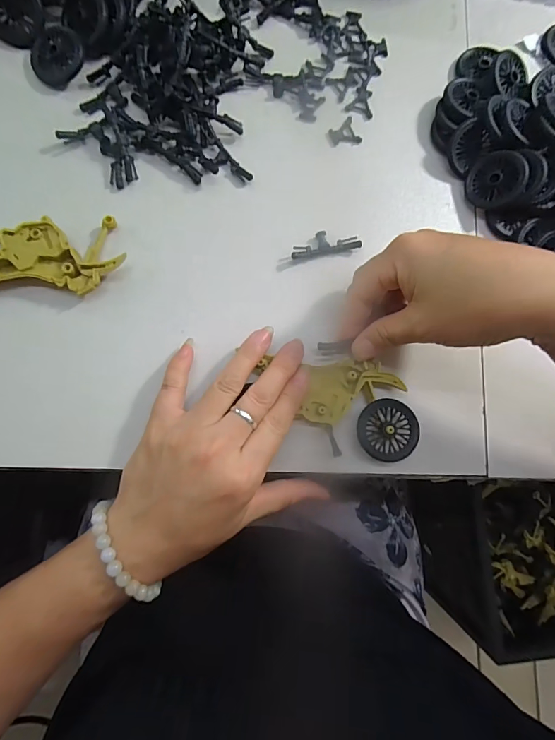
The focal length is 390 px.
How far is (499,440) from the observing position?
0.875 ft

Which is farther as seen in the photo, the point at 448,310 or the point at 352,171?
the point at 352,171

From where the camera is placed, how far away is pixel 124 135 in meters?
0.259

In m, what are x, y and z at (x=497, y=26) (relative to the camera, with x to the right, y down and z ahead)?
(0.175, -0.274, 0.314)

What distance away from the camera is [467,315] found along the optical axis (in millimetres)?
185

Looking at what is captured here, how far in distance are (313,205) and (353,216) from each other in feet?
0.096

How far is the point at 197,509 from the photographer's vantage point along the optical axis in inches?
8.05

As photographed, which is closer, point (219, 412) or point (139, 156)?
point (219, 412)

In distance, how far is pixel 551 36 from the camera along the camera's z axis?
0.310 m

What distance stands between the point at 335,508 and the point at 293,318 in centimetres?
24.7

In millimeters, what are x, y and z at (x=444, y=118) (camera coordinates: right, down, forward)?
(121, -182, 285)

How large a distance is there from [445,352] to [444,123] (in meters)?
0.166

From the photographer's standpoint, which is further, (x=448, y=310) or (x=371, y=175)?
(x=371, y=175)

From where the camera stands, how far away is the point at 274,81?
11.14 inches

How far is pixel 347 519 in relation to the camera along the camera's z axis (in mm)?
420

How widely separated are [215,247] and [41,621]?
239 millimetres

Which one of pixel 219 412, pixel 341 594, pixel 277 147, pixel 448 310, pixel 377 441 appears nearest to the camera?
pixel 448 310

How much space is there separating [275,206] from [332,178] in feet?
0.154

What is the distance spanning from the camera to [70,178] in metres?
0.261

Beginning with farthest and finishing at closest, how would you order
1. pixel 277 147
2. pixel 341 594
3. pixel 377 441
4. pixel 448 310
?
1. pixel 341 594
2. pixel 277 147
3. pixel 377 441
4. pixel 448 310

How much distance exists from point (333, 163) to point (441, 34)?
0.147 m

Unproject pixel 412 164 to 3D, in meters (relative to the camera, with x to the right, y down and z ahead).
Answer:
(0.099, -0.151, 0.289)

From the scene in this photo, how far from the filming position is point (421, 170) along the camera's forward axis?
0.947 feet
